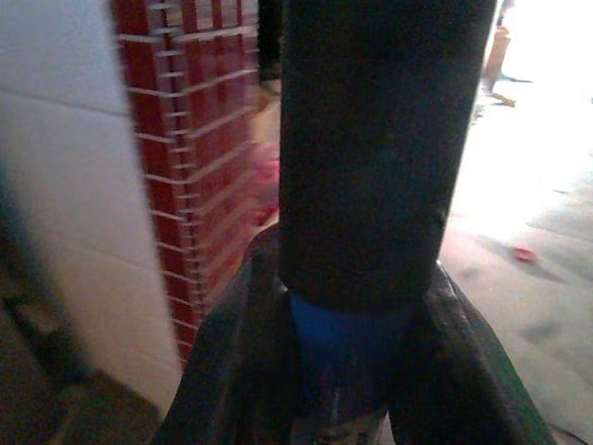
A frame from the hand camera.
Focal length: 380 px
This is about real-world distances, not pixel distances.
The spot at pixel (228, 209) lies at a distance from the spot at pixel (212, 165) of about 8 centimetres.
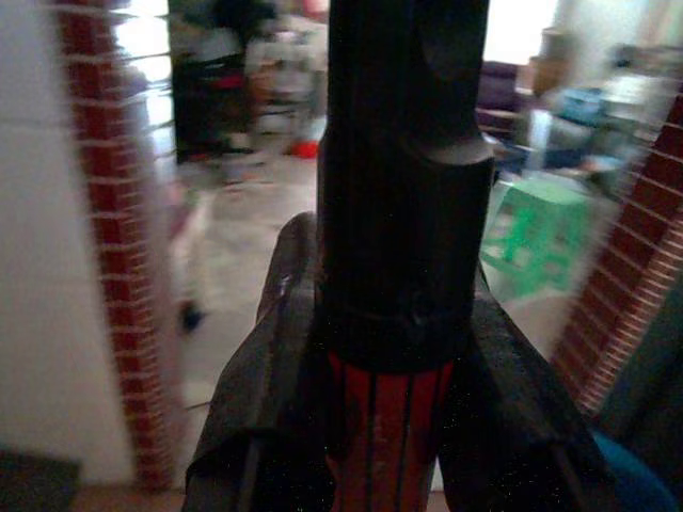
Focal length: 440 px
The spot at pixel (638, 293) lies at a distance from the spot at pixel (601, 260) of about 11 centimetres.
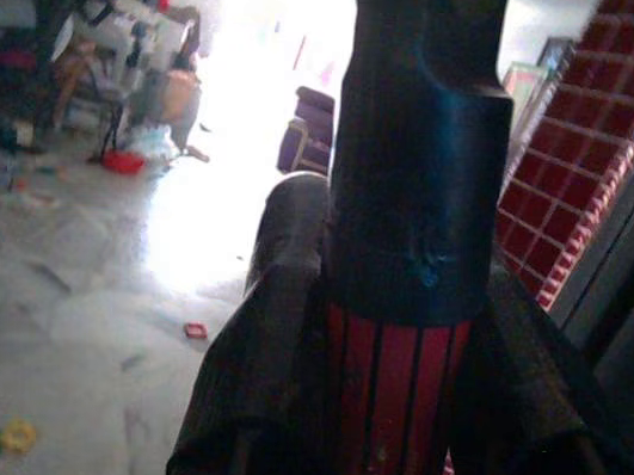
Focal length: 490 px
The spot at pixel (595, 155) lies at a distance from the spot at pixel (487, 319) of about 66 centimetres.
